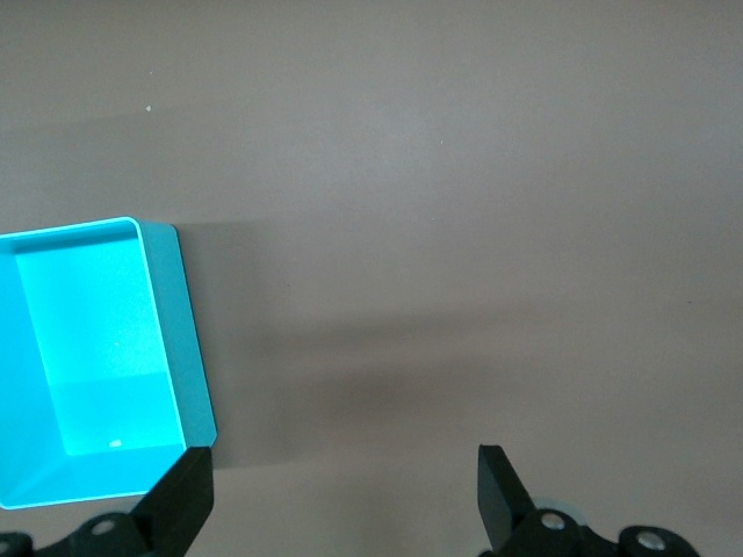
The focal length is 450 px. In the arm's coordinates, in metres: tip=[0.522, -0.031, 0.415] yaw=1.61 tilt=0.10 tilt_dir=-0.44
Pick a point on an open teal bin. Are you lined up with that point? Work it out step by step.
Open teal bin: pixel (180, 348)
Spot straight below the gripper: (382, 273)
Error right in the image ≈ -0.243 m
Error up in the image ≈ -0.080 m
Image right, in the arm's axes = (cos(yaw), sin(yaw)) = (cos(1.61), sin(1.61)) = (-0.039, 0.999)
Image up, in the arm's axes = (-sin(yaw), cos(yaw)) = (-0.999, -0.039)
Move = error right · image right + error up · image up = -0.243 · (-0.039, 0.999) + (-0.080) · (-0.999, -0.039) = (0.089, -0.240) m
Target = tip + move = (0.522, -0.031) + (0.089, -0.240) = (0.611, -0.271) m
Length of the move = √(0.089² + (-0.240)²) = 0.256 m
Lined up (within 0.02 m)? 0.256 ≥ 0.02, so no
